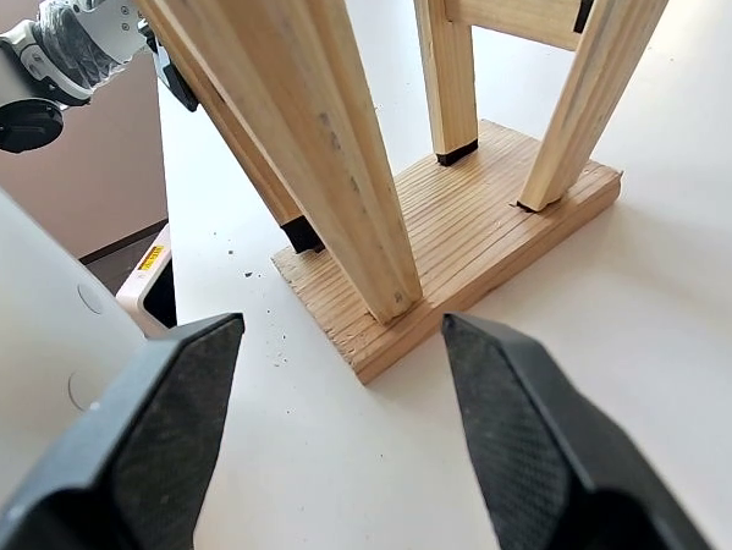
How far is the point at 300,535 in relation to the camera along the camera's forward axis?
0.625ft

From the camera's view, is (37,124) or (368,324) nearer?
(368,324)

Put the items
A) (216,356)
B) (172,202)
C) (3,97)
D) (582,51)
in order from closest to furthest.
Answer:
(216,356) → (582,51) → (3,97) → (172,202)

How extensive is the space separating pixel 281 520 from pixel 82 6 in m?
0.42

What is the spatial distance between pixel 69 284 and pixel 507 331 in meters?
0.22

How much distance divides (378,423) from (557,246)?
167 millimetres

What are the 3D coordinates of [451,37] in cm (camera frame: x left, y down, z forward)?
(-5.6, -15.4, 25.5)

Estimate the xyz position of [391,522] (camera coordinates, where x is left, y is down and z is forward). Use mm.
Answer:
(-13, 127, 183)

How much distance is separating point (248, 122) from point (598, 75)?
0.535 feet

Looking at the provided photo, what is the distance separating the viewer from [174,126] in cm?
59.8

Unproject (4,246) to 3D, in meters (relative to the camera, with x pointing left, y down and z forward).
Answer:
(0.165, -0.013, 0.165)

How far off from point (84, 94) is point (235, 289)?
23.1 centimetres

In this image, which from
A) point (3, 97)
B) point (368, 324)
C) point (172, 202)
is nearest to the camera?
point (368, 324)

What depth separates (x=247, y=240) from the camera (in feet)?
1.20

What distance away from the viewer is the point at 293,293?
30.3 centimetres

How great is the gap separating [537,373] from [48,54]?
0.44 meters

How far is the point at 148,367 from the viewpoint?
2.57 inches

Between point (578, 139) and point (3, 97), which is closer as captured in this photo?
point (578, 139)

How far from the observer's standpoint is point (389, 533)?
0.18 metres

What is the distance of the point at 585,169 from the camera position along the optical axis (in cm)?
26.6

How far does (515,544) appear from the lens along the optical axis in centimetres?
6.3

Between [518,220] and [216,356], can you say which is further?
[518,220]

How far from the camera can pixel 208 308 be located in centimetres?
32.2
